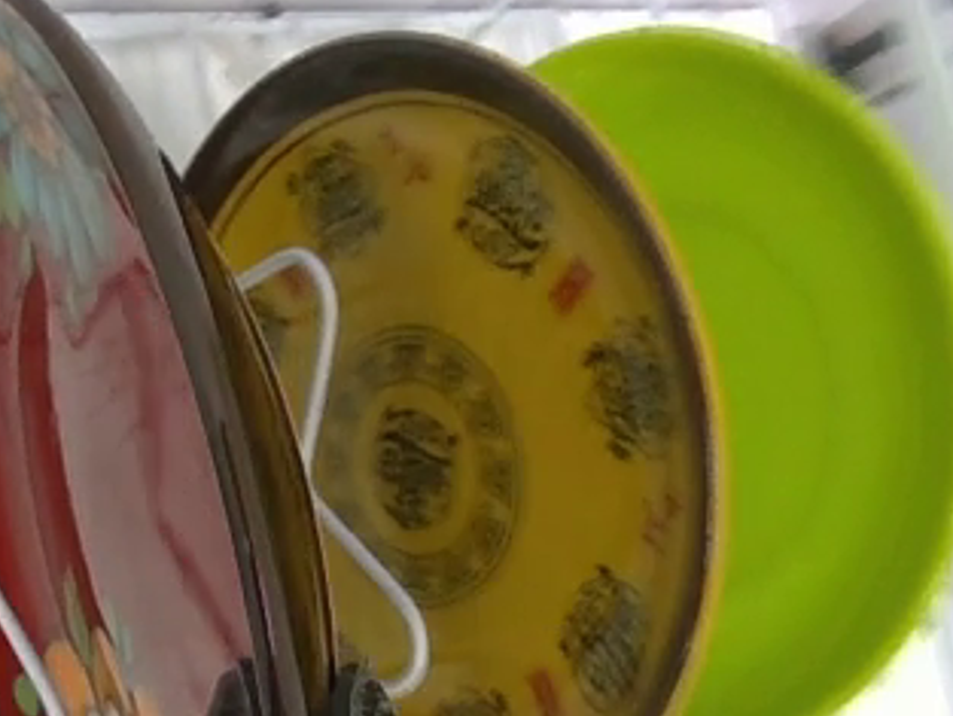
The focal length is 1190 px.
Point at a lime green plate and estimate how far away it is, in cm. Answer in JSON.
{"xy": [811, 236], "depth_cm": 21.8}
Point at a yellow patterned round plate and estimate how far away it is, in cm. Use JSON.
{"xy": [516, 449], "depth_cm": 21.0}
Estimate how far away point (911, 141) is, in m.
0.429
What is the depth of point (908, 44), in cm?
40.9
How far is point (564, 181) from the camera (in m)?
0.186
